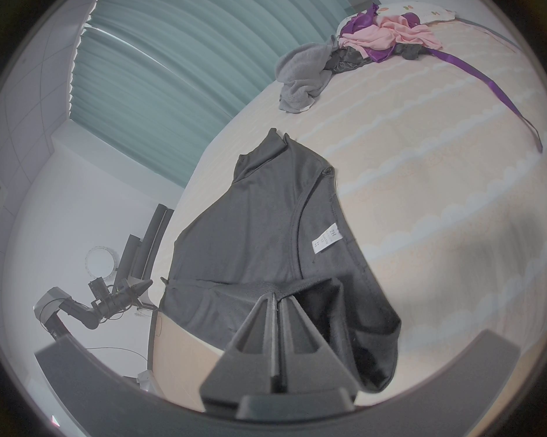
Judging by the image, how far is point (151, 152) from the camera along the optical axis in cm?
179.1

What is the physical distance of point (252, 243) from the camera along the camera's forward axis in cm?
22.5

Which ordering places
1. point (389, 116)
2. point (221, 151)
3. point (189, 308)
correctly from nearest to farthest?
point (389, 116) < point (189, 308) < point (221, 151)

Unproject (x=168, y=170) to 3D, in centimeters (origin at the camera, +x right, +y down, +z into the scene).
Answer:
(-174.8, -80.0, 214.5)

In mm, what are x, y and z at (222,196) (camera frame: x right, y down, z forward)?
(-131, -58, 378)

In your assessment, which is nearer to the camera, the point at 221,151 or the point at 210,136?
the point at 221,151

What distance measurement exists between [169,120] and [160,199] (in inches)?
49.28

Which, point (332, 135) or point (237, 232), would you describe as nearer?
point (332, 135)

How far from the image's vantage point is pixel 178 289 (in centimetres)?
34.4

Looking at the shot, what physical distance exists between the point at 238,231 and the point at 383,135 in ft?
0.863

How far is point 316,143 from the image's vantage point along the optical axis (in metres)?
0.227

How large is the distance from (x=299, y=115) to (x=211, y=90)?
61.22 inches

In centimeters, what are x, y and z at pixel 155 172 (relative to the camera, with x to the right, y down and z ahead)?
(-201.7, -78.8, 210.8)

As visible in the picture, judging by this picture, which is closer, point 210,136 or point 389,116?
point 389,116

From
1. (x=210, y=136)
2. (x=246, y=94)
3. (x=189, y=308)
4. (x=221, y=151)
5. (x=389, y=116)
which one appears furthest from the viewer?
(x=210, y=136)

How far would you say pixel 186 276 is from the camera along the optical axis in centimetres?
34.7

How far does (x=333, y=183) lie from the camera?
0.556ft

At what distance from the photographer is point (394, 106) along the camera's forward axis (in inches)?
5.79

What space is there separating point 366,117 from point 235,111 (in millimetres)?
1679

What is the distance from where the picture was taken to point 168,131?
1.559 m

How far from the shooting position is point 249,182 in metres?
0.304

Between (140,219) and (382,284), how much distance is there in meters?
2.751

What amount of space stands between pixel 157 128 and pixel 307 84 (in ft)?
7.219
